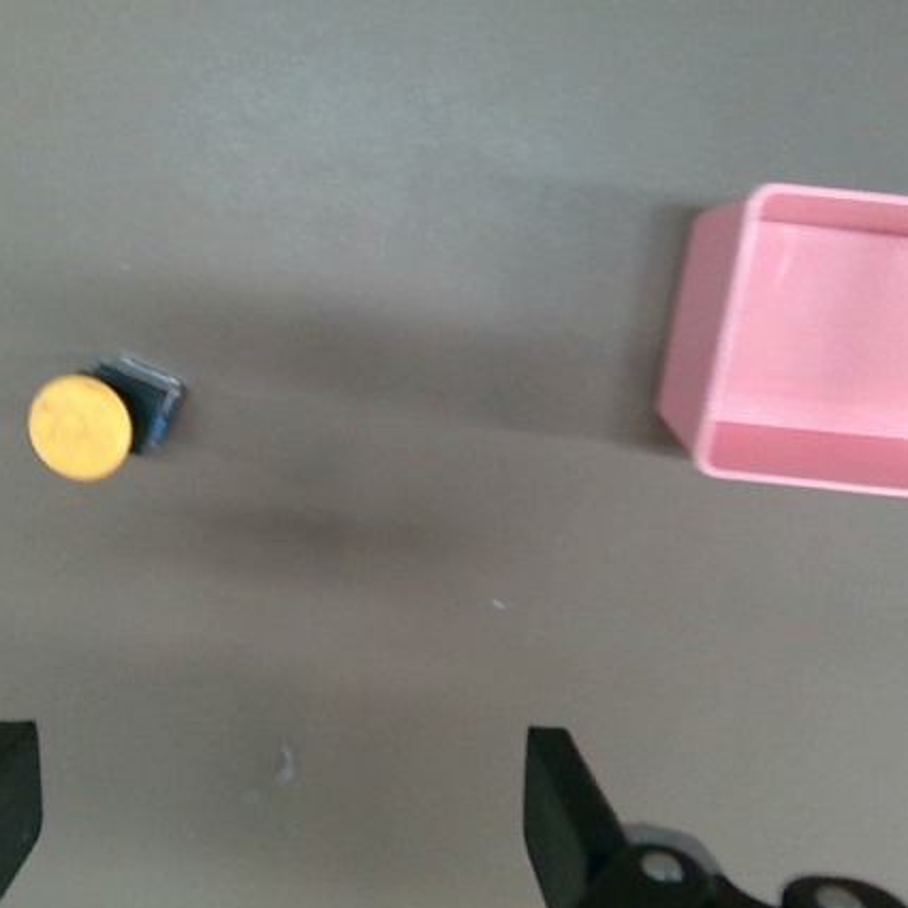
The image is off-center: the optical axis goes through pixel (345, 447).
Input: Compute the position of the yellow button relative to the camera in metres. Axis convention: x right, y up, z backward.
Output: (-0.098, 0.010, -0.307)
